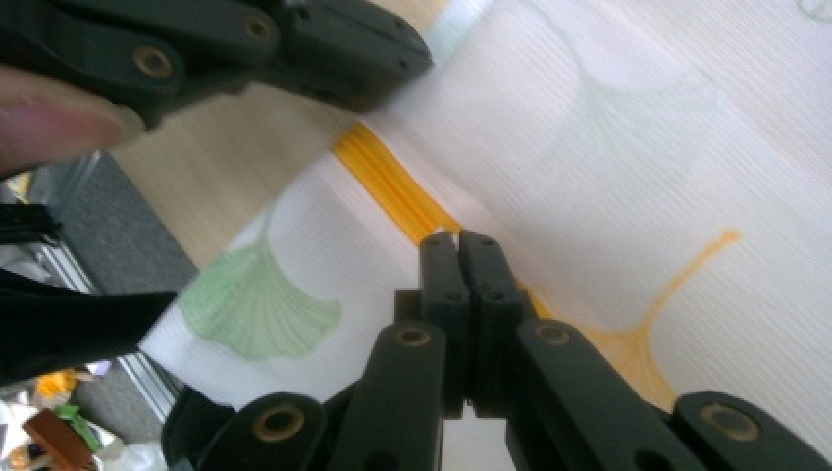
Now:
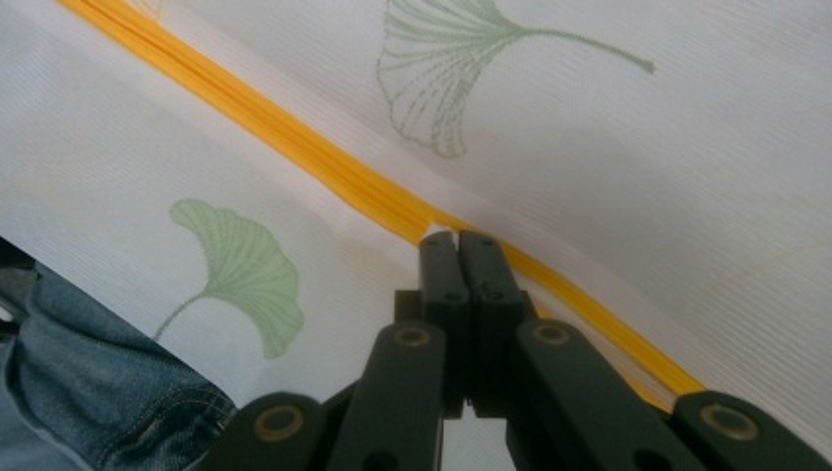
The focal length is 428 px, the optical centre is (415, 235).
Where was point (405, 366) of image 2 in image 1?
on the gripper
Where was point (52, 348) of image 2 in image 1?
out of view
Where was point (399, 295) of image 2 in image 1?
on the gripper
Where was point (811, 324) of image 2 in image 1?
out of view
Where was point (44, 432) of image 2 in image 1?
out of view
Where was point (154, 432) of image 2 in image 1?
out of view
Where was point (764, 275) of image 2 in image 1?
out of view
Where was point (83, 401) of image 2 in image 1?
out of view
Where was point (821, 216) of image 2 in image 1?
out of view
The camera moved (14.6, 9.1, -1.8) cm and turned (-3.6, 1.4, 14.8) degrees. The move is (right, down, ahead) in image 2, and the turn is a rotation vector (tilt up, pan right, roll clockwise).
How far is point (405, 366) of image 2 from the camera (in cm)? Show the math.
In image 1: it moves with the camera, so can't triangulate
Depth ≈ 6.2 cm
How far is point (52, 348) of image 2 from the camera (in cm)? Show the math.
In image 1: out of view, so can't triangulate
Depth ≈ 22.1 cm
